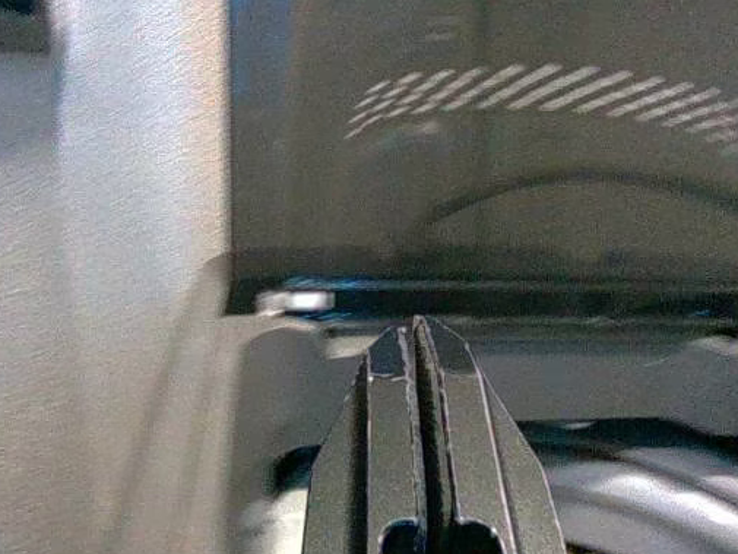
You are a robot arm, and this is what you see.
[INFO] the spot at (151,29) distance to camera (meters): 0.514
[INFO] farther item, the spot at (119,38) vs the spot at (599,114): spot at (119,38)
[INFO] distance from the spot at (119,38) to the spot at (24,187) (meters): 0.163
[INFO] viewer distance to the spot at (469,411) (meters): 0.081
